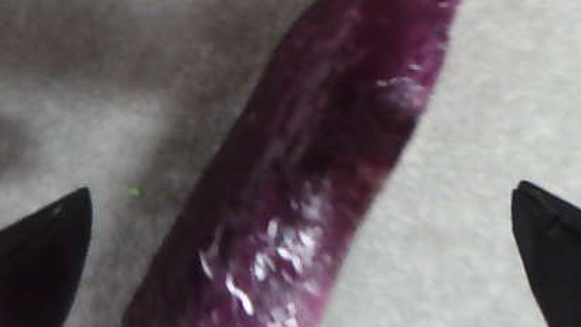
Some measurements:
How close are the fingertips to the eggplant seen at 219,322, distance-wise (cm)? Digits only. 3
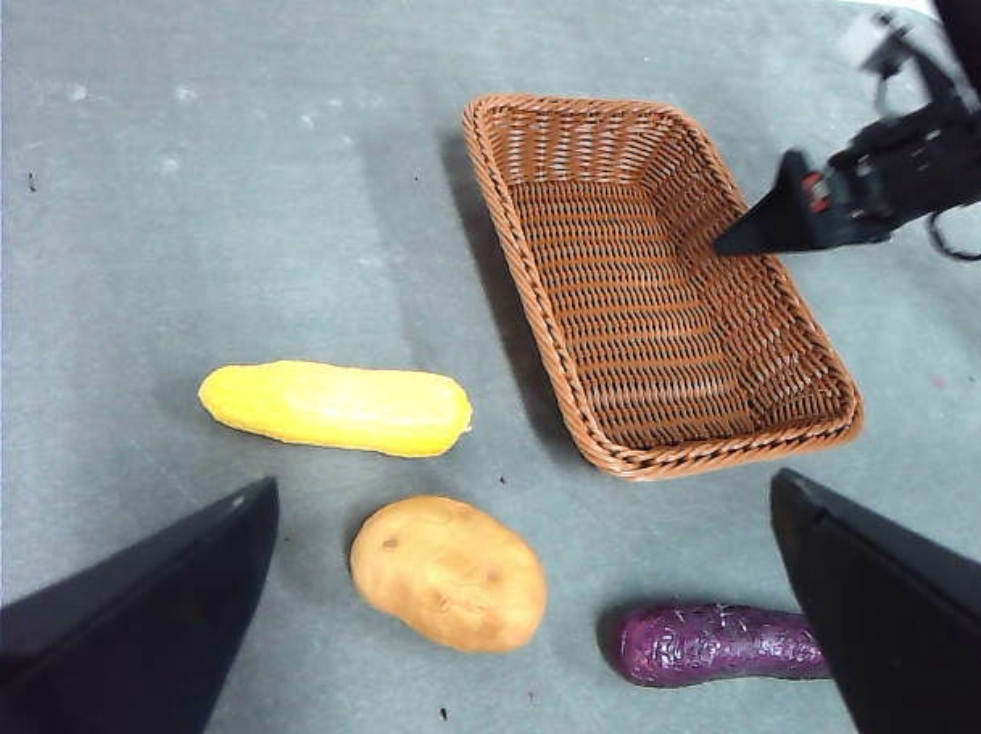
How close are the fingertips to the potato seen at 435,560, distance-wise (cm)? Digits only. 20
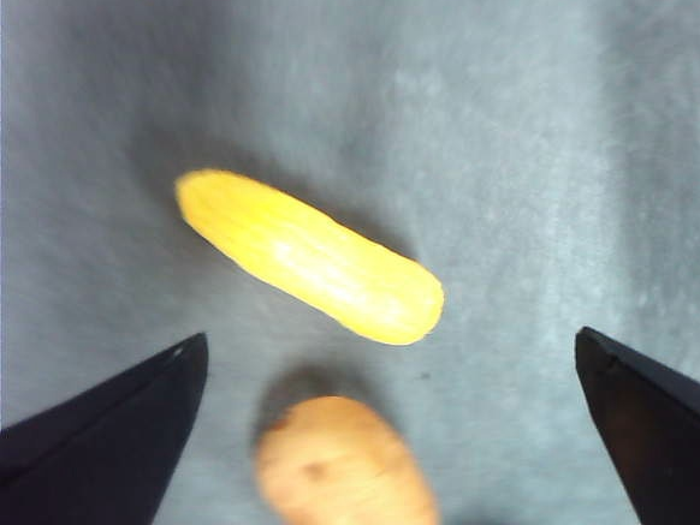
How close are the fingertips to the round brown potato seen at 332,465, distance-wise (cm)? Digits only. 12
